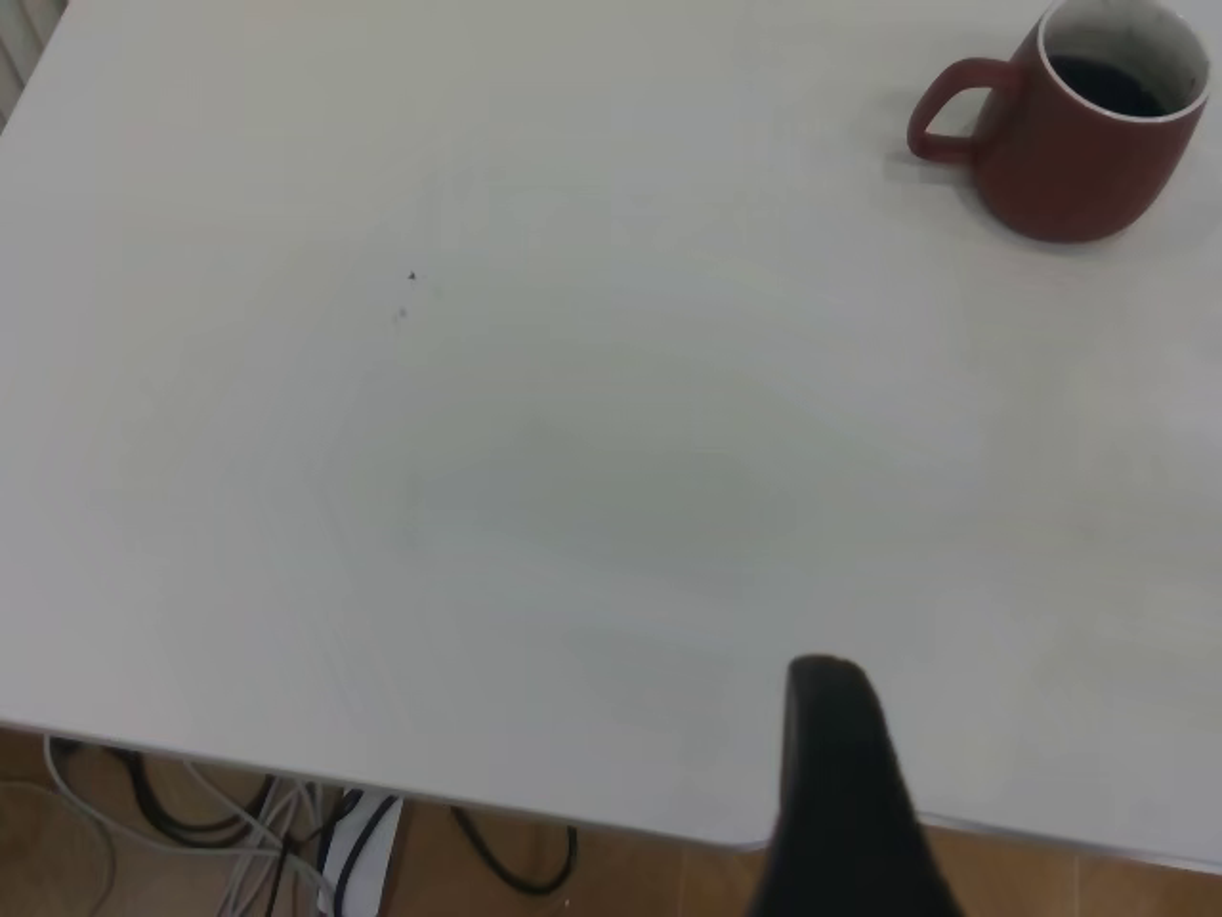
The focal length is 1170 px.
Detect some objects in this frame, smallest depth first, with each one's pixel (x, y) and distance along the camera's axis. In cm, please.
red mug: [1096, 109], 50.2 cm
white power strip: [369, 874], 120.2 cm
black cable: [151, 809], 123.4 cm
black cable: [478, 843], 123.4 cm
black cable: [348, 801], 123.8 cm

